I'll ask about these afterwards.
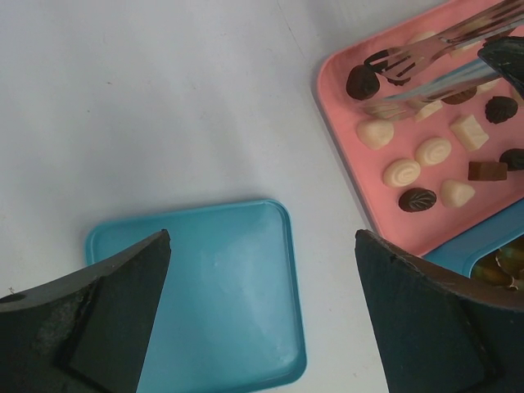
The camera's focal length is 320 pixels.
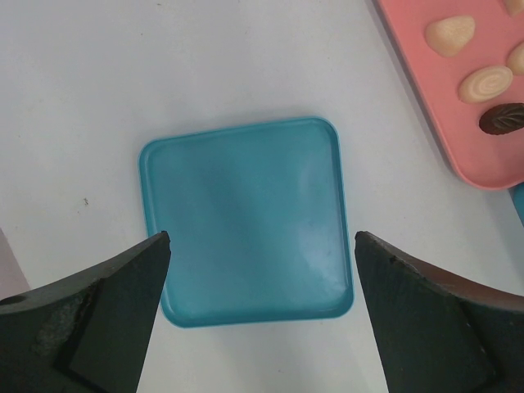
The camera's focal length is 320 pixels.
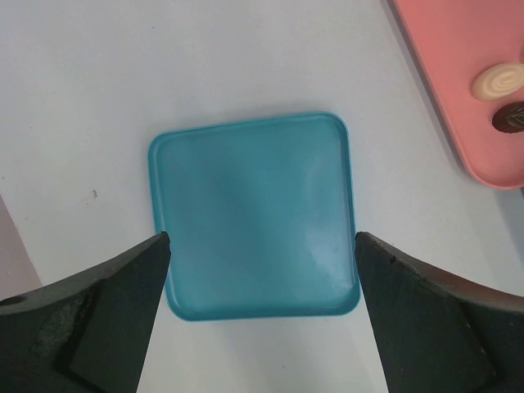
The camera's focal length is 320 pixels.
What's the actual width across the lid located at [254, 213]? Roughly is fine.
Around 19 centimetres across.
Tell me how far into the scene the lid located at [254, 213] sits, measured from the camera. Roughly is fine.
It's roughly 30 centimetres from the lens.
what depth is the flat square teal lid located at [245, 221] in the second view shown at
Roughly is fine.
Estimated at 31 centimetres.
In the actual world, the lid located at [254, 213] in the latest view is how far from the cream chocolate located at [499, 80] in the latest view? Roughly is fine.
Looks like 23 centimetres.
